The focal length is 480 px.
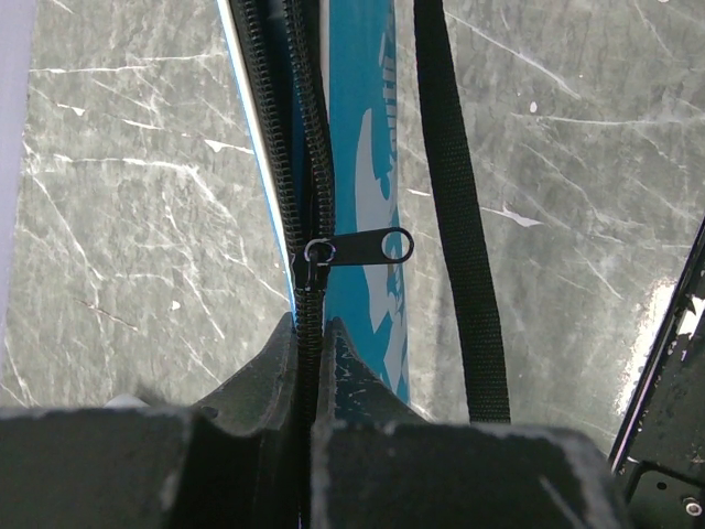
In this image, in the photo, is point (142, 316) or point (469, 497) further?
point (142, 316)

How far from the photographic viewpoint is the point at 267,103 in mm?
109

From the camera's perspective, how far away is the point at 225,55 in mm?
462

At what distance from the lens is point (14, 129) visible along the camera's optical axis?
565 mm

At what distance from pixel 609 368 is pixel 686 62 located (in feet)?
0.745

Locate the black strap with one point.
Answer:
(456, 220)

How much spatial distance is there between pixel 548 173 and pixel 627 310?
0.393 ft

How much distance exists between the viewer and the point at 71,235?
0.559 metres

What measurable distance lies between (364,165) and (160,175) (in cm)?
40.4

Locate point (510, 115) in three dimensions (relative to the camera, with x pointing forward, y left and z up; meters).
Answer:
(0.378, -0.124, 0.118)

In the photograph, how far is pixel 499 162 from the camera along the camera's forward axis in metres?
0.385

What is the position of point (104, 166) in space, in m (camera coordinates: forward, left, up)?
(0.530, 0.283, 0.111)

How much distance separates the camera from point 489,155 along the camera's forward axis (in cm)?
38.7

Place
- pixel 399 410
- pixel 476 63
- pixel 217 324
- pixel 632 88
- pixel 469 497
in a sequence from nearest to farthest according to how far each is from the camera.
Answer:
1. pixel 469 497
2. pixel 399 410
3. pixel 632 88
4. pixel 476 63
5. pixel 217 324

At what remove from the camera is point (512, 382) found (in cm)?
39.9

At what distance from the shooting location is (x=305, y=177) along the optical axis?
11.4 centimetres

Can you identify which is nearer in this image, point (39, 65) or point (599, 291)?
point (599, 291)

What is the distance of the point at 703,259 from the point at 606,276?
6.2cm
